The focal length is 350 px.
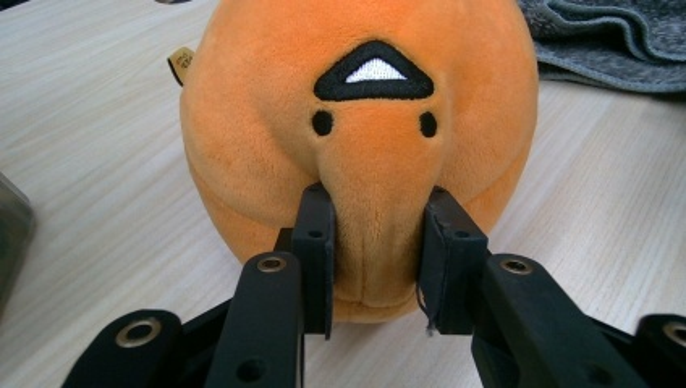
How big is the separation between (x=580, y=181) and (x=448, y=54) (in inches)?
5.28

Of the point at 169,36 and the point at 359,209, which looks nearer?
the point at 359,209

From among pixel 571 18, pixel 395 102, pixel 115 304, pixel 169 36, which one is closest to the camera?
pixel 395 102

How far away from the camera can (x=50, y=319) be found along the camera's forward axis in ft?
0.48

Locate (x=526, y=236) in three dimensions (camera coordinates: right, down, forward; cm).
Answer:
(8.6, 2.0, 16.4)

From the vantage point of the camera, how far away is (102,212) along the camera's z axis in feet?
0.57

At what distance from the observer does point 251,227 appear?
0.335ft

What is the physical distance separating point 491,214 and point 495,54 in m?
0.05

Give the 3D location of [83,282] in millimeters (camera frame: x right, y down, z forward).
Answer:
(-116, 39, 155)

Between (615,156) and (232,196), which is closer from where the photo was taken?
(232,196)

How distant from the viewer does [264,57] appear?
0.08 meters

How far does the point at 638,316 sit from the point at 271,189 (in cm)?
15.6

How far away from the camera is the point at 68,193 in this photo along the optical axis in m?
0.18

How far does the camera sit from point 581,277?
5.98 inches

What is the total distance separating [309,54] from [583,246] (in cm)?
15.2

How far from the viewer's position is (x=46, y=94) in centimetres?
22.8

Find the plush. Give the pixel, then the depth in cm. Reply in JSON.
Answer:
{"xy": [361, 138], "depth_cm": 8.0}

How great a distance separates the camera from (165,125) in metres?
0.21
